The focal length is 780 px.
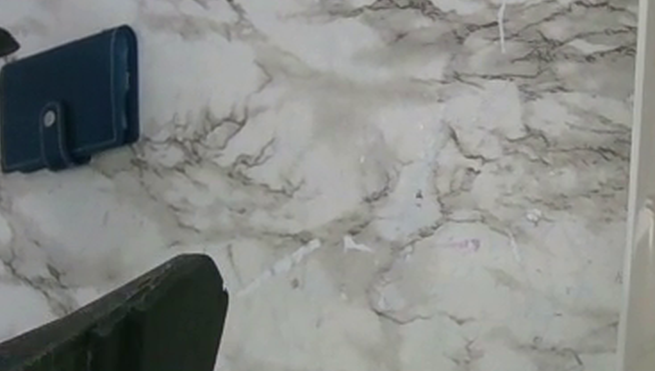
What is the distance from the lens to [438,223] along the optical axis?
0.378 metres

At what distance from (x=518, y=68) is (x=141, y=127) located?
0.796 ft

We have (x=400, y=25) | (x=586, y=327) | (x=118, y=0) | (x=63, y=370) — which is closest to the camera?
(x=63, y=370)

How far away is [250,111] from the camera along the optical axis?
0.453 metres

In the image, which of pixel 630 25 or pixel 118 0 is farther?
pixel 118 0

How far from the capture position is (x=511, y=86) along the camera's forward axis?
366mm

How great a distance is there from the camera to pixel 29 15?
22.58 inches

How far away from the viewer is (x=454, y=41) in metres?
0.387

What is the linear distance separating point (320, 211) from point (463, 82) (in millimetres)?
102

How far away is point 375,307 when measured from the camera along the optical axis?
391mm

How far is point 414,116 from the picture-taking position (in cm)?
39.3

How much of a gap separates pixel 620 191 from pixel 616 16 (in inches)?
3.24

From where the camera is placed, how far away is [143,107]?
499mm

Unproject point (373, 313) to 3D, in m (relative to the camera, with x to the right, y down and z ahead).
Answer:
(0.025, 0.064, 0.391)

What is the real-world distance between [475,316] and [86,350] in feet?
0.908

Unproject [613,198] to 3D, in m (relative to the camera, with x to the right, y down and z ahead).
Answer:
(0.128, 0.006, 0.331)

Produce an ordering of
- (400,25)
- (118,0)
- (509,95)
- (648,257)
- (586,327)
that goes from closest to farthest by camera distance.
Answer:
(648,257), (586,327), (509,95), (400,25), (118,0)

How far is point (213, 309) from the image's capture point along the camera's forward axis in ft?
0.495

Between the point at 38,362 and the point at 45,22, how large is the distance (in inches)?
19.96

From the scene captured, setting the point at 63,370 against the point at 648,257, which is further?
the point at 648,257

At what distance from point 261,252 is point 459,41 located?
156 millimetres

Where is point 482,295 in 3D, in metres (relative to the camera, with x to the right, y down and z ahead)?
(0.074, 0.052, 0.359)
